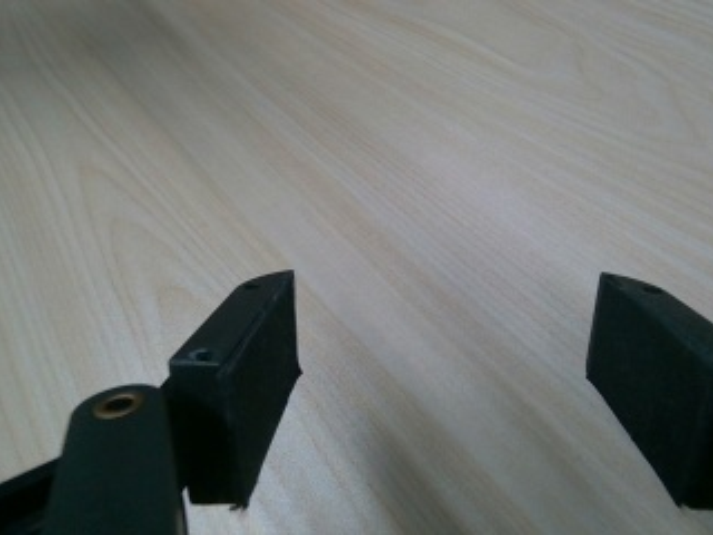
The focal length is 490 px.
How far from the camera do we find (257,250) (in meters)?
0.168

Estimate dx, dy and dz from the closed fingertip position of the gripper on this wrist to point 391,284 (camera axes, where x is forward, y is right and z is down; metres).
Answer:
(0.039, -0.007, -0.003)

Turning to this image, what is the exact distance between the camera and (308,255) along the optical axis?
16.3cm

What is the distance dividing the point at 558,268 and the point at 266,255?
9.4cm

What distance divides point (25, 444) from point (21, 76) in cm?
20.6

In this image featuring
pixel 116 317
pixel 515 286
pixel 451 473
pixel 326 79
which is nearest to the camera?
pixel 451 473

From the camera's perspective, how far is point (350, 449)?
0.126 m

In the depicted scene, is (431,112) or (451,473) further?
(431,112)

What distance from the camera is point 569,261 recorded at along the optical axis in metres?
0.141

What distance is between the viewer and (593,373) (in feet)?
0.354

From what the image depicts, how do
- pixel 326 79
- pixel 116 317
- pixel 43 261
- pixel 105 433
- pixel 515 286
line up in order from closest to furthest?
pixel 105 433, pixel 515 286, pixel 116 317, pixel 43 261, pixel 326 79

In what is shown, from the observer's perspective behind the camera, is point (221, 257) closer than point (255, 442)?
No

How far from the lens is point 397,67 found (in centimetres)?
20.6

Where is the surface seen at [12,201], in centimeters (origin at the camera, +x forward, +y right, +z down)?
(21.0, -14.2, -2.7)

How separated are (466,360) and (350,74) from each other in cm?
13.8

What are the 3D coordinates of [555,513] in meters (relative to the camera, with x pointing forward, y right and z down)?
(0.108, 0.046, 0.057)

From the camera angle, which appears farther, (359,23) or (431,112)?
(359,23)

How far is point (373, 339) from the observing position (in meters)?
0.141

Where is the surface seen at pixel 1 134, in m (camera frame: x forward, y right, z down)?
(0.239, -0.165, -0.062)

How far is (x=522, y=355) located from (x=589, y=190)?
63 millimetres

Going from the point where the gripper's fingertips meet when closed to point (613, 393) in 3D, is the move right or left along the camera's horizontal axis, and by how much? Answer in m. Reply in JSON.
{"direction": "right", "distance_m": 0.031}

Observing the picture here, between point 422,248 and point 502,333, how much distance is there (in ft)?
0.125

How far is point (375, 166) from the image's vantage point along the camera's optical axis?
17.8cm

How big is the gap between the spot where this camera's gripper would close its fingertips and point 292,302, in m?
0.033

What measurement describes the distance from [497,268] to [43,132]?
0.708 ft

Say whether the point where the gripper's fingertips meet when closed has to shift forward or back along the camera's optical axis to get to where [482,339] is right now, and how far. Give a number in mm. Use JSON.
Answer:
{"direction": "forward", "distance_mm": 23}

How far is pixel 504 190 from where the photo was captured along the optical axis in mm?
160
